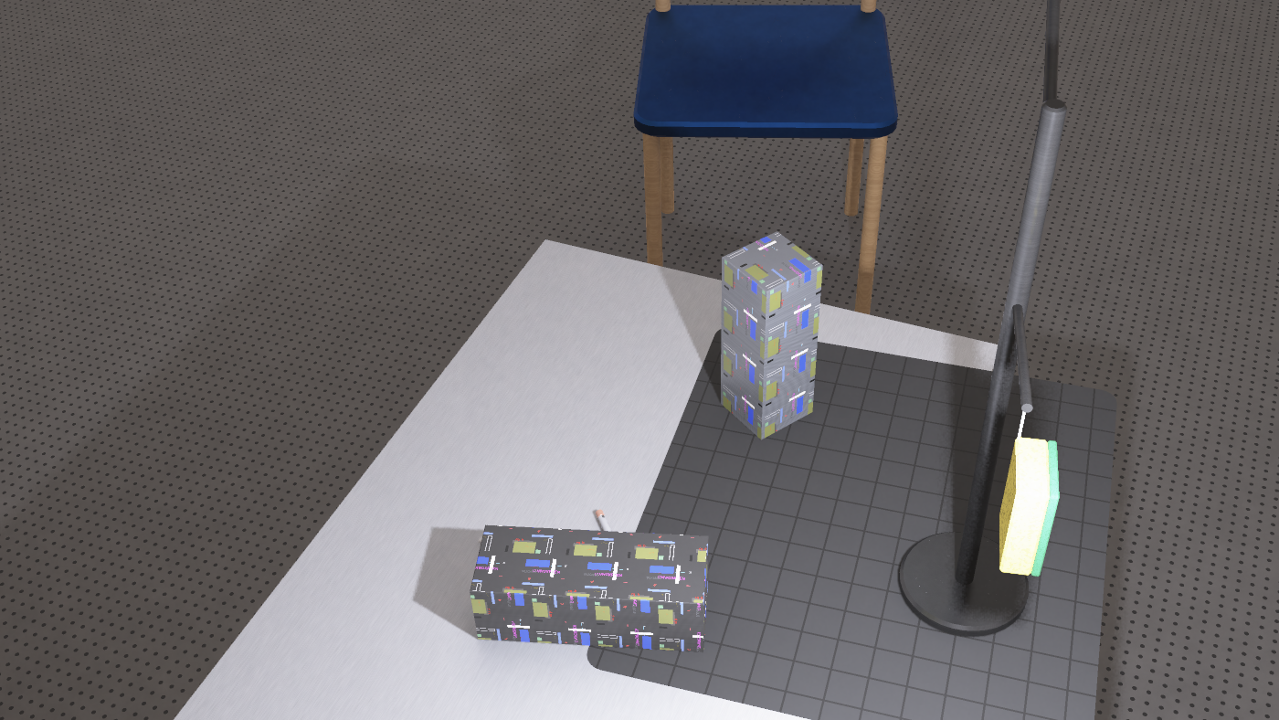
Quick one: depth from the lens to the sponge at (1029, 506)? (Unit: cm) ~94 centimetres
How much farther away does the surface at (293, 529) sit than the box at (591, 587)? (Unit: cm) ~105 centimetres
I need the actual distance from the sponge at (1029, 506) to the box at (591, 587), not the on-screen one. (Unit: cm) ~42 centimetres
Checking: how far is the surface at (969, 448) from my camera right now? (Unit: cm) ~142 centimetres
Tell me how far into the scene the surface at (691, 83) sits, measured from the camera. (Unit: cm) ~238 centimetres
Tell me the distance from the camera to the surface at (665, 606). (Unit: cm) ~120 centimetres
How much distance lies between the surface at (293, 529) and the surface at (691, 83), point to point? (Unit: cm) ~100 centimetres
